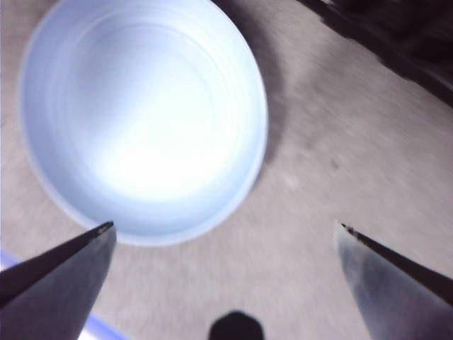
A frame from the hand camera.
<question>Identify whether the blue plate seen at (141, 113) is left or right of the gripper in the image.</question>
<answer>Left</answer>
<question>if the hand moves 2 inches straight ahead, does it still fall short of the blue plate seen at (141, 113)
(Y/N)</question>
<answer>Y</answer>
